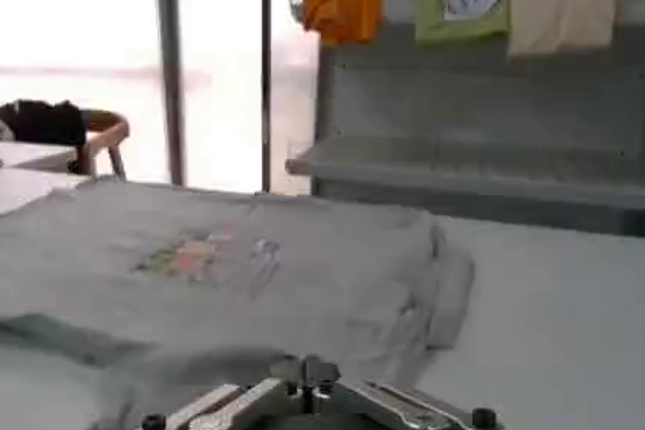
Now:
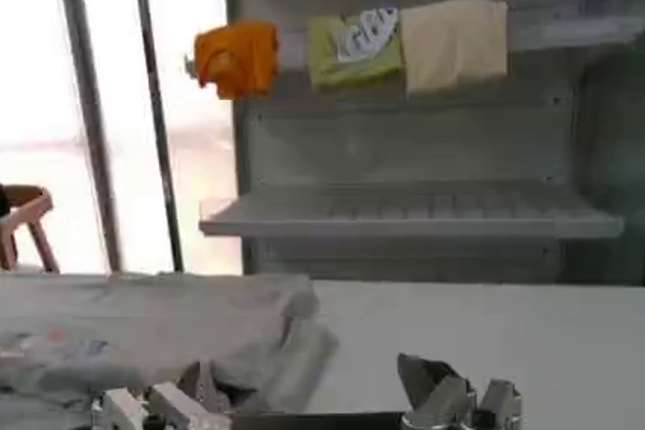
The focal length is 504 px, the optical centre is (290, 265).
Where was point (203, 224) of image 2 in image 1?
[292, 163]
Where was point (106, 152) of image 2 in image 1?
[180, 87]
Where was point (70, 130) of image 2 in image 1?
[149, 60]
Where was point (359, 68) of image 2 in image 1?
[464, 28]
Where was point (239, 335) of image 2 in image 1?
[390, 250]
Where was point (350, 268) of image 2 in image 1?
hidden
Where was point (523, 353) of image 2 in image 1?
[634, 285]
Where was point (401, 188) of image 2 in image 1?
[476, 148]
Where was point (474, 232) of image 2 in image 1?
[550, 195]
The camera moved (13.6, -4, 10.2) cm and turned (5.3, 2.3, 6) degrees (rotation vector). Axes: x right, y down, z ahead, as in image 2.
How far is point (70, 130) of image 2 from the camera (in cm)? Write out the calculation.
Match in image 1: (149, 60)
Lens distortion: small
Without the rotation = (149, 60) rotated by (-5.3, -2.3, -6) degrees = (114, 127)
Parallax in x = 114 - 70 = 44 px
Pixels from centre = 114 - 290 = -176 px
Depth = (focal length * move right - pixels from centre * move ahead) / parallax = (504 * 13.6 - (-176) * 10.2) / 44 = (6854.4 - (-1795.2)) / 44 = 8649.6 / 44 = 196.6 cm
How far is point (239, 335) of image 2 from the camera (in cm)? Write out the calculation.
Match in image 1: (390, 250)
Lens distortion: small
Without the rotation = (390, 250) rotated by (-5.3, -2.3, -6) degrees = (370, 287)
Parallax in x = 370 - 239 = 131 px
Pixels from centre = 370 - 290 = 80 px
Depth = (focal length * move right - pixels from centre * move ahead) / parallax = (504 * 13.6 - 80 * 10.2) / 131 = (6854.4 - 816) / 131 = 6038.4 / 131 = 46.1 cm
